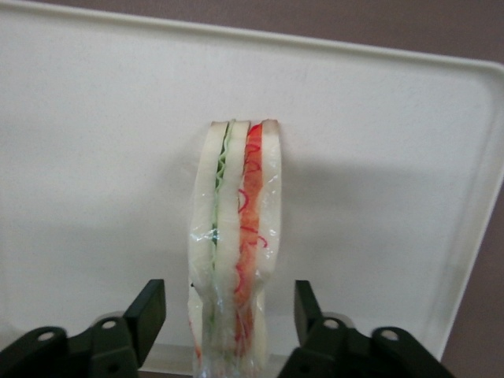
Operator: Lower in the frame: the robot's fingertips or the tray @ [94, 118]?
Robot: the robot's fingertips
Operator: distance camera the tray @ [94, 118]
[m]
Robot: 0.210
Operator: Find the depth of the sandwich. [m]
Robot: 0.154
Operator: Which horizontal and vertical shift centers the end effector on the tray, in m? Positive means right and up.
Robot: [-0.098, +0.095]
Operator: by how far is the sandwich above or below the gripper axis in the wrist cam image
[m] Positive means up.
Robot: +0.035
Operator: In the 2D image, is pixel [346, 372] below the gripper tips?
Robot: yes
